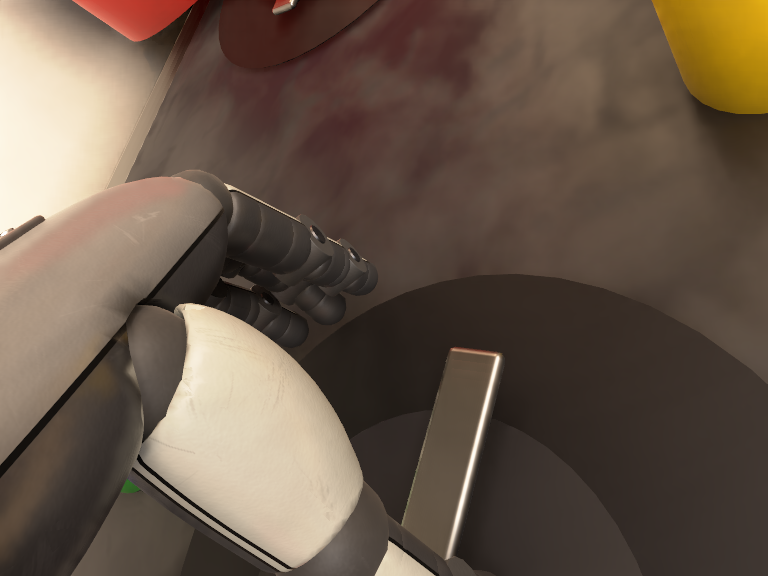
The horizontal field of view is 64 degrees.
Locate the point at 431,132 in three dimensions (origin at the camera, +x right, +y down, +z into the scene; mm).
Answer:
(17, -55, 214)

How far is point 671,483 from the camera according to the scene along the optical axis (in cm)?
12.3

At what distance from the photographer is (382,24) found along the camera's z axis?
262 millimetres

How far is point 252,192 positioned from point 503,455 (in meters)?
0.175

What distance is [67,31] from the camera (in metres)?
0.443

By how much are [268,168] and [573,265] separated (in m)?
0.158

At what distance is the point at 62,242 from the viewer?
0.250 ft

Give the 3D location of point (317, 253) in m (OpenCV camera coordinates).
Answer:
(-0.016, -0.008, 0.148)

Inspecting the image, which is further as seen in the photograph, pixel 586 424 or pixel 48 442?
pixel 586 424

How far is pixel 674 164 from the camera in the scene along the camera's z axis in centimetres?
15.3

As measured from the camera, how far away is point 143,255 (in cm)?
8.2

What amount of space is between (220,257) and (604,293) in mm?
94

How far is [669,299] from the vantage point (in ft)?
0.460

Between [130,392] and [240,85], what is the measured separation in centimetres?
28.5

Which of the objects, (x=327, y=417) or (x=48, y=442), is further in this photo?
(x=327, y=417)

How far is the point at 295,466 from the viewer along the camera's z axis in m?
0.079

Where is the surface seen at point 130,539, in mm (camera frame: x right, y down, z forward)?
(-93, 92, 224)

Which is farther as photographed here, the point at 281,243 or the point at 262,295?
the point at 262,295

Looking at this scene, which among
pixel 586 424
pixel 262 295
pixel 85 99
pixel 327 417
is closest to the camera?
pixel 327 417

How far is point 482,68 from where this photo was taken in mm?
212

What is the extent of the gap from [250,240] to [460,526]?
7.8cm

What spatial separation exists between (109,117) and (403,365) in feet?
1.294

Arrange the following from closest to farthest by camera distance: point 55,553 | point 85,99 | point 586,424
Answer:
point 55,553
point 586,424
point 85,99
